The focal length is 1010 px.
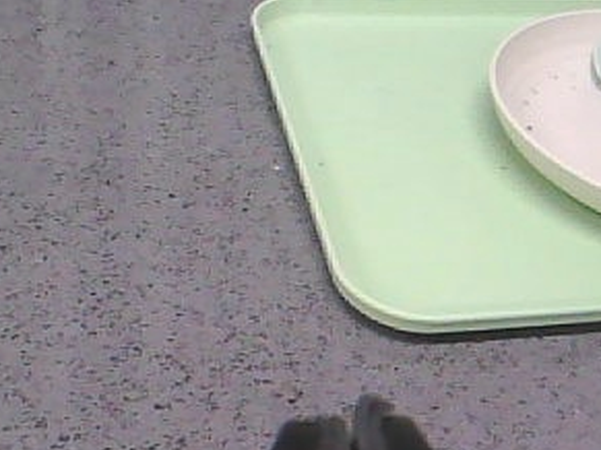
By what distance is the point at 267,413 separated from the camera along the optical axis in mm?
334

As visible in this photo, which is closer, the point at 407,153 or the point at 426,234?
the point at 426,234

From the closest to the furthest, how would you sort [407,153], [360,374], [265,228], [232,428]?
[232,428] → [360,374] → [265,228] → [407,153]

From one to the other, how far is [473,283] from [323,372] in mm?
79

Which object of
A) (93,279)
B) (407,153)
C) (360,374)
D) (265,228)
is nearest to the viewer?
(360,374)

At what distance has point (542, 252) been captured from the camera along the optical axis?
0.413m

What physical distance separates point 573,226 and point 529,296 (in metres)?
0.056

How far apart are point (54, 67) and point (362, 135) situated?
0.152 meters

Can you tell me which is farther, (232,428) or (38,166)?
(38,166)

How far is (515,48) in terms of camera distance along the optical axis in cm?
50.2

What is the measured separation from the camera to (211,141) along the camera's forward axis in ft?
1.503

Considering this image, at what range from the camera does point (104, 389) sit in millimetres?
336

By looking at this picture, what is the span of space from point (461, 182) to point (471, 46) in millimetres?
132

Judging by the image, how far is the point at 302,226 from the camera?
0.415 metres

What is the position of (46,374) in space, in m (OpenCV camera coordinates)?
(-0.084, 0.050, 0.339)

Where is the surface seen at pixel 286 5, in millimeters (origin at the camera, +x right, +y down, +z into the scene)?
(-8, -119, 551)

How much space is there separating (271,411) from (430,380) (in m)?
0.058

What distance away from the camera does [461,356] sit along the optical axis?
1.194 ft

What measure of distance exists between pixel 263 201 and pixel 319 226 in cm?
4.1

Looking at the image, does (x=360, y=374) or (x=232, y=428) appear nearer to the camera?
(x=232, y=428)

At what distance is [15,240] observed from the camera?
1.283 ft

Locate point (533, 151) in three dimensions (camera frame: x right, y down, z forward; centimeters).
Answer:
(10.0, -3.1, 43.1)

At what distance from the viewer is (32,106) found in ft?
1.527
